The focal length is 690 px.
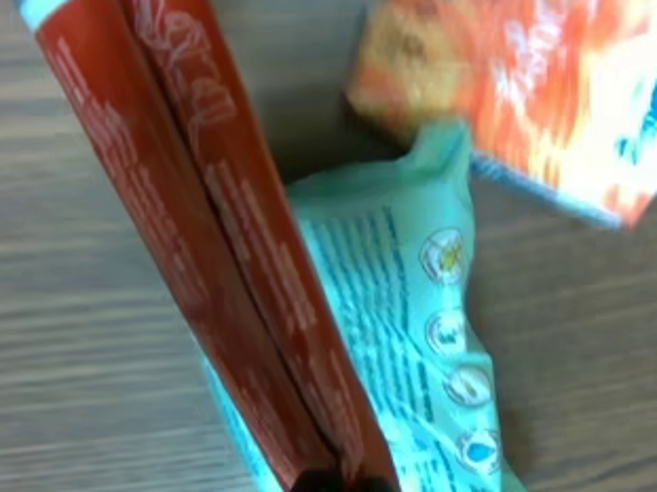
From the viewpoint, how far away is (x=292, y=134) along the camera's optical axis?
0.173 meters

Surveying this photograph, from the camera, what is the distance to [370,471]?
0.302ft

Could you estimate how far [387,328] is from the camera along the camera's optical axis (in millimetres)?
158

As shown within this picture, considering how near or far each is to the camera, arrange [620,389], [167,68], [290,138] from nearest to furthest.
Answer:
[167,68]
[290,138]
[620,389]

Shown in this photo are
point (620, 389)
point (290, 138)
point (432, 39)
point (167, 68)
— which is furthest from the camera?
point (620, 389)

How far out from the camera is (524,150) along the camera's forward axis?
0.500 feet

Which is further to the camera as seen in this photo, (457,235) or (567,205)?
(567,205)

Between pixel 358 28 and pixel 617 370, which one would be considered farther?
pixel 617 370

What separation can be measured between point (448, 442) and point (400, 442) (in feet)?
0.040

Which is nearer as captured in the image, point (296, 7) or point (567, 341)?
point (296, 7)

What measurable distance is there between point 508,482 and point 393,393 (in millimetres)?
42

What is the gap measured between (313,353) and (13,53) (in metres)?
0.122

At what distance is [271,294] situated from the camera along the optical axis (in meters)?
0.089

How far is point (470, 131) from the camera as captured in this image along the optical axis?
15.2 centimetres

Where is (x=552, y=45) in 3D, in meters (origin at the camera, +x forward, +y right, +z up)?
(0.143, 0.047, 0.042)

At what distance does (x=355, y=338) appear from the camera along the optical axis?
16.0 centimetres

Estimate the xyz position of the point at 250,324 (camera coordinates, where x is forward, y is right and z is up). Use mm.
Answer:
(90, -10, -10)

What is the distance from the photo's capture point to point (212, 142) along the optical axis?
89mm

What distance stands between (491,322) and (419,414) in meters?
0.038

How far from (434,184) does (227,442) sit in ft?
0.331

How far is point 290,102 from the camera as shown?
0.171 metres

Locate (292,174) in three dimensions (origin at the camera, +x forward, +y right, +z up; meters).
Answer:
(0.176, -0.009, 0.018)

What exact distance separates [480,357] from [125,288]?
94mm
